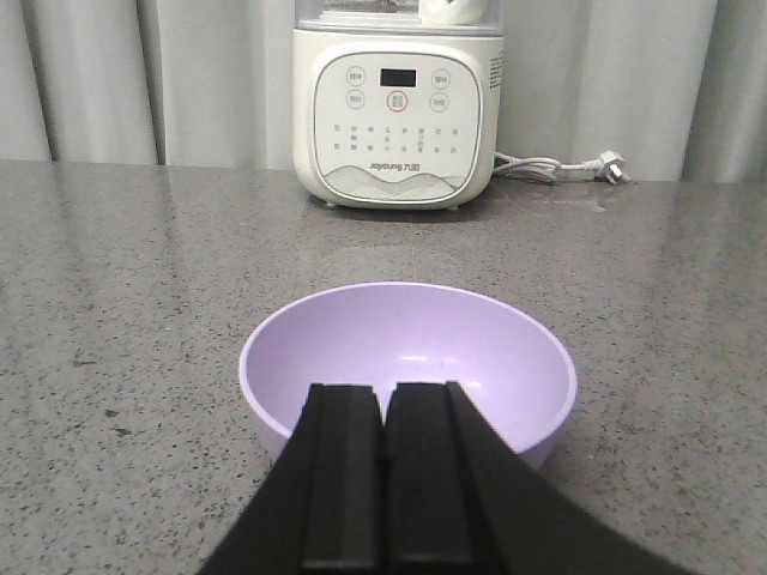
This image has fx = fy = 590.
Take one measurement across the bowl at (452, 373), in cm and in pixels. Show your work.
Real span ≈ 13.0 cm
Edges: (239, 366), (575, 378)
Span in the image = √((575 − 239)² + (378 − 366)²) = 336 px
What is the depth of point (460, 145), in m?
0.533
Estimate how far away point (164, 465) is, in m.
0.266
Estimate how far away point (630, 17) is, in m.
0.678
